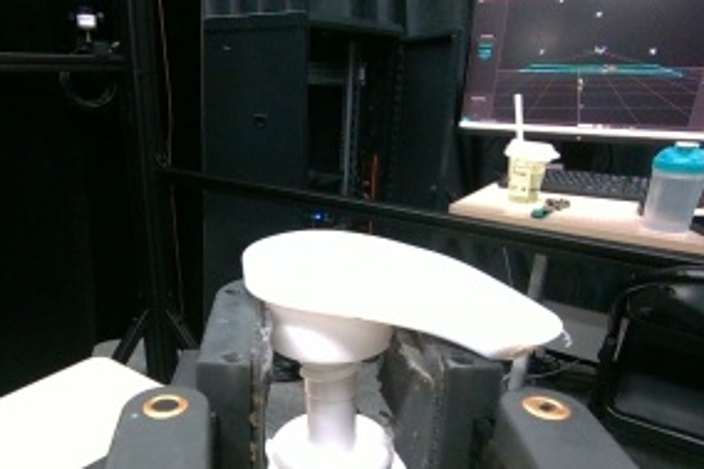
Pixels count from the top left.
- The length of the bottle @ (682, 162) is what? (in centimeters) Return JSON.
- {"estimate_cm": 16.2}
